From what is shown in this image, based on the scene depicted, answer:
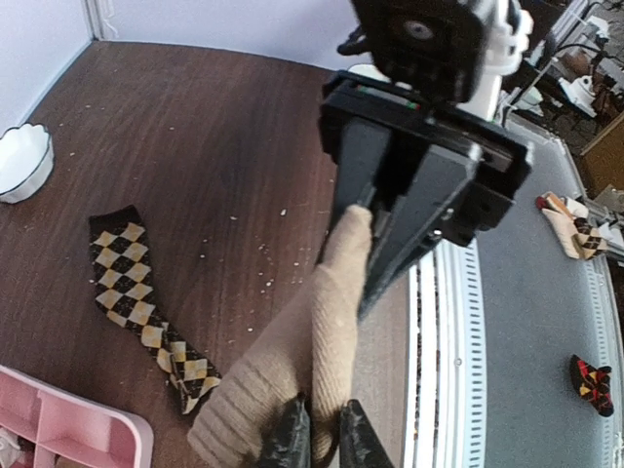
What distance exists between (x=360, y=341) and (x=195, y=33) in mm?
716

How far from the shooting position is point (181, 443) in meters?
0.295

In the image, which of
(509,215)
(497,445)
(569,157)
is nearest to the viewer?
(497,445)

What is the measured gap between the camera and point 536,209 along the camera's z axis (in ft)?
1.921

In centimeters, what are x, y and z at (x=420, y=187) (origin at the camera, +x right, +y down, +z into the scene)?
(3.7, -2.1, 11.7)

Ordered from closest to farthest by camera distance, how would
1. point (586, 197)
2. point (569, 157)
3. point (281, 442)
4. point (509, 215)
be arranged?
point (281, 442)
point (509, 215)
point (586, 197)
point (569, 157)

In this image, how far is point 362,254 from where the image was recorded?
0.115m

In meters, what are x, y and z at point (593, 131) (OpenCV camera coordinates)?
(2.479, -1.028, 2.161)

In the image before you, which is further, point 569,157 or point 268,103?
point 569,157

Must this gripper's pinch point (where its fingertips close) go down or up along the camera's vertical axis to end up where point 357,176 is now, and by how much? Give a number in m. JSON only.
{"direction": "up", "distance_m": 0.079}

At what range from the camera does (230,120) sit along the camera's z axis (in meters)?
0.499

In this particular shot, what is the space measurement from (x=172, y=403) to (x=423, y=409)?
30.4cm

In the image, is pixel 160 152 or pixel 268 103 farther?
pixel 268 103

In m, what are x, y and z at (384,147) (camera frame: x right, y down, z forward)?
(0.025, -0.037, 0.123)

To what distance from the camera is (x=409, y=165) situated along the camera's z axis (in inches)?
5.31

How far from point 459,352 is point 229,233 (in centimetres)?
35.1

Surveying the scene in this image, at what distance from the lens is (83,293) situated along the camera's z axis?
13.11 inches

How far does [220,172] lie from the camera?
1.481 ft

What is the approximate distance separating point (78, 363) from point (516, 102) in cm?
96.8

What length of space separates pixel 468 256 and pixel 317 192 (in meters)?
0.257

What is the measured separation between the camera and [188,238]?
399 millimetres

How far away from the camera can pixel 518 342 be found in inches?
17.32

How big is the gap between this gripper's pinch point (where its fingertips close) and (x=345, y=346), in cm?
2.3

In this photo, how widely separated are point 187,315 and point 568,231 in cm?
71.1

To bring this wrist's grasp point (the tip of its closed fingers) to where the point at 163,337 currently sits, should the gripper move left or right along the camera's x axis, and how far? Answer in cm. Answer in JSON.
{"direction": "left", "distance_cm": 17.1}

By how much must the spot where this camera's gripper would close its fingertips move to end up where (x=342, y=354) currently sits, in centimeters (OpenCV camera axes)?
(0.5, -2.0, 0.1)

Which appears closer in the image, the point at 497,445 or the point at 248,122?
the point at 497,445
